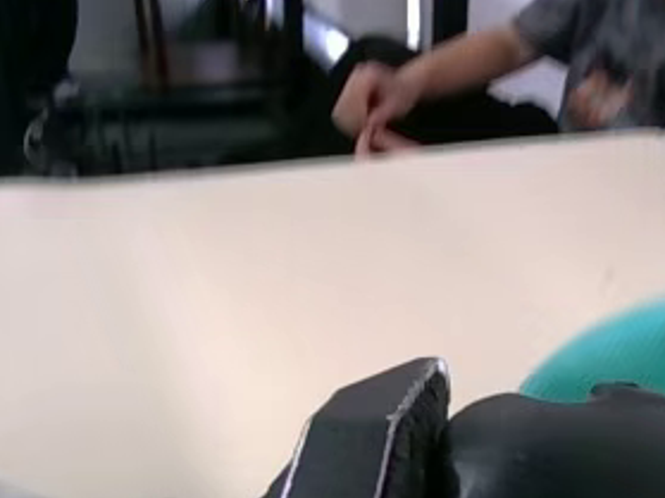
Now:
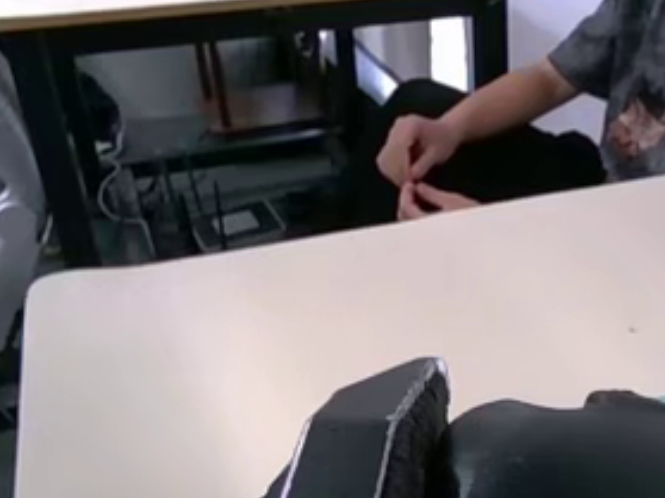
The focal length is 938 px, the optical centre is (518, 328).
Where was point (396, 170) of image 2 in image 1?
[352, 120]
